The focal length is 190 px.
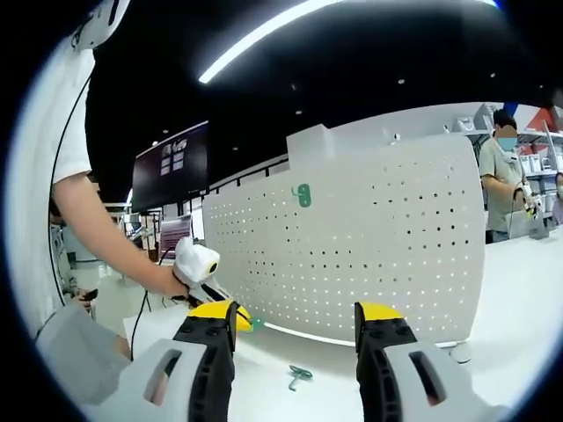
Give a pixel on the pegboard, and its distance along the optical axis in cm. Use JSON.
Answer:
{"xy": [370, 256], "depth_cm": 28.7}

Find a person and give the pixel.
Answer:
[503,175]

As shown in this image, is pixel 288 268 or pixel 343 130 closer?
pixel 288 268

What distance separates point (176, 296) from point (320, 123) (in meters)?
3.172

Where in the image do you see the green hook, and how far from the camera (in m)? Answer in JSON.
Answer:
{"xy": [256, 325], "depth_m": 0.292}

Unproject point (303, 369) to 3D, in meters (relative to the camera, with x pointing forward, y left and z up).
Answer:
(0.233, -0.019, -0.258)

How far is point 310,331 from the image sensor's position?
1.174 ft

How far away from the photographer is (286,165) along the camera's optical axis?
12.077 ft

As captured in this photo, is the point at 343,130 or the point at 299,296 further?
the point at 343,130

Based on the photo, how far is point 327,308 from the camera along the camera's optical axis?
1.094 feet

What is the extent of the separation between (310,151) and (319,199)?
2773mm

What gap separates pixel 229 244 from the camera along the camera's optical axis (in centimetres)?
49.7

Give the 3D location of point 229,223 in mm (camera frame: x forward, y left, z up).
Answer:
(492, 171, -21)

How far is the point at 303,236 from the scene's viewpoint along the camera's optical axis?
0.361 meters

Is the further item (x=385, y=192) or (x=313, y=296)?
(x=313, y=296)

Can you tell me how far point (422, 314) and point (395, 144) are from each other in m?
0.293

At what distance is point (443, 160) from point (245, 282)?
515mm

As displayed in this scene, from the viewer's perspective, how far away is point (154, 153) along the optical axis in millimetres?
773

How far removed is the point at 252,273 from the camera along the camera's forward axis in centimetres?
44.8

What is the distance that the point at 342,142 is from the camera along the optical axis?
275.7 cm
